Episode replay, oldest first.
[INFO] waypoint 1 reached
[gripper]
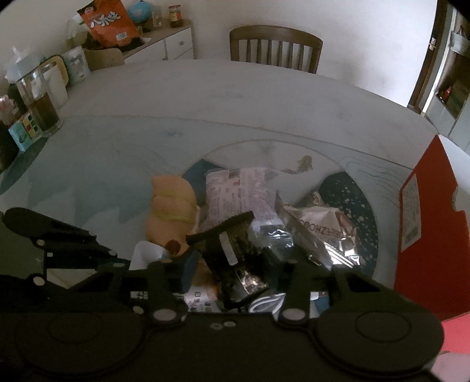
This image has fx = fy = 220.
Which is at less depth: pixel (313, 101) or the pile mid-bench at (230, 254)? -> The pile mid-bench at (230, 254)
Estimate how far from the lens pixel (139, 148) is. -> 30.6cm
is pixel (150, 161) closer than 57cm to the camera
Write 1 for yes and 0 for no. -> 1
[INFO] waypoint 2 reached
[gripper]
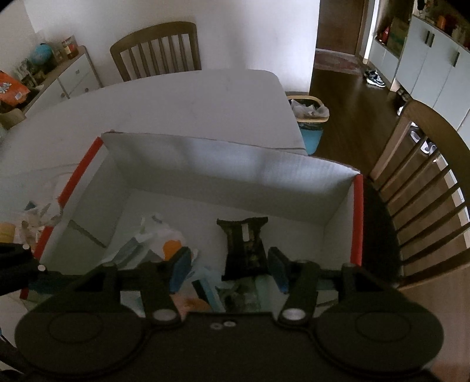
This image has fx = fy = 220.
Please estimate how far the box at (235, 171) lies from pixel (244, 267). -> 9.5cm
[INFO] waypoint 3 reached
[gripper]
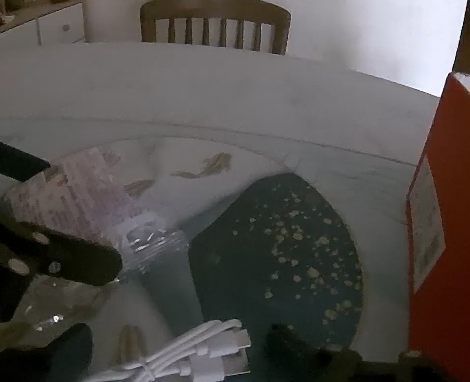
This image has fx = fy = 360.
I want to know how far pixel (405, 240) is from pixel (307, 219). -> 7.4cm
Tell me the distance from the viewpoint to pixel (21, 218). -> 16.3cm
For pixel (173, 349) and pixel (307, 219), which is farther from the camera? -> Pixel (307, 219)
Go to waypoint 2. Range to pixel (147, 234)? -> 21.3cm
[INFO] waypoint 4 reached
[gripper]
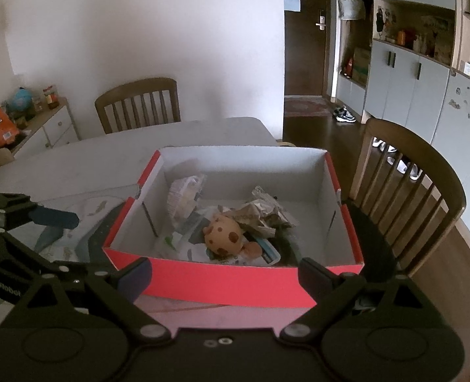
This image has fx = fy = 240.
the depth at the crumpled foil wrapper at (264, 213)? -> 33.0cm
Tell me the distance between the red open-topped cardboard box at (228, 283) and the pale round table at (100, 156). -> 56.6cm
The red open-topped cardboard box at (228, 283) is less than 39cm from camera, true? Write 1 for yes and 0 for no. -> 1
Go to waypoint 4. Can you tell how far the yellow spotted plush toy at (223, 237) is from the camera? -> 28.6cm
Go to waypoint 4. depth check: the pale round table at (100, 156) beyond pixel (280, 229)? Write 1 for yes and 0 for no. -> 1
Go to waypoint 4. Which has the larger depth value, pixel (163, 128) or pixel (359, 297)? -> Pixel (163, 128)
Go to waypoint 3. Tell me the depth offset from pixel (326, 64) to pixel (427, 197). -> -34.5cm
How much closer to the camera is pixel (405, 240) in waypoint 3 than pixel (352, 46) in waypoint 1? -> 54.8cm
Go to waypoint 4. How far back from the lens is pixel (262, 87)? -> 134.0cm
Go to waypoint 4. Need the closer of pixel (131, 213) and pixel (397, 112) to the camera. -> Pixel (131, 213)
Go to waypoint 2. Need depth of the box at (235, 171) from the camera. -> 21.5cm
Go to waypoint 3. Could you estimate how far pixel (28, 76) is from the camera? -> 44.6cm
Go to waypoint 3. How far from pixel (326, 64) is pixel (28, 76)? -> 45.3cm
